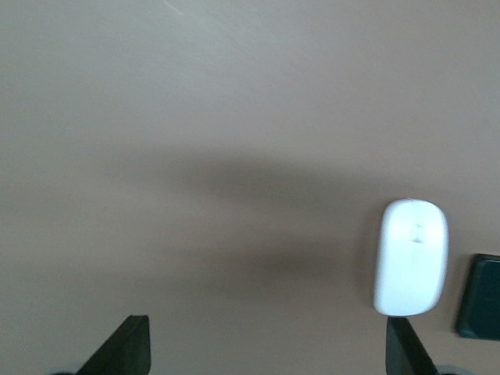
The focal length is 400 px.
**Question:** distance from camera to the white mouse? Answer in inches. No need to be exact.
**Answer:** 14 inches

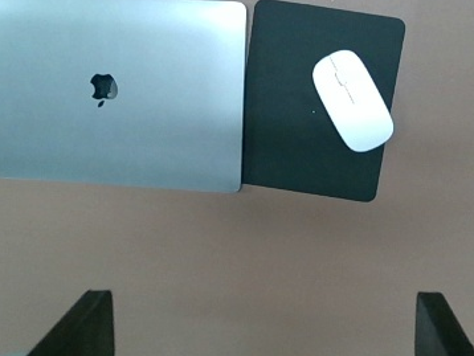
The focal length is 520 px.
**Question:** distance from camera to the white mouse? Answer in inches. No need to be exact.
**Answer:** 21 inches

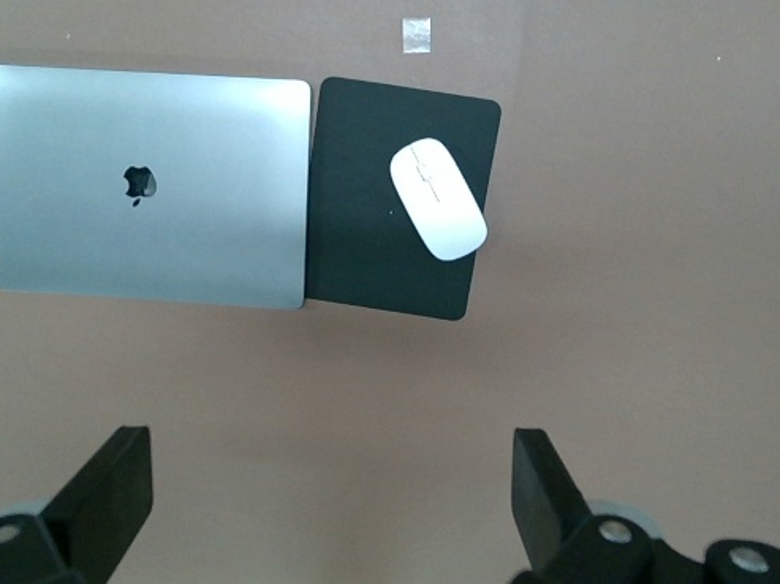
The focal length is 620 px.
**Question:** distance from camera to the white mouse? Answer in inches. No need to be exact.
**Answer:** 21 inches

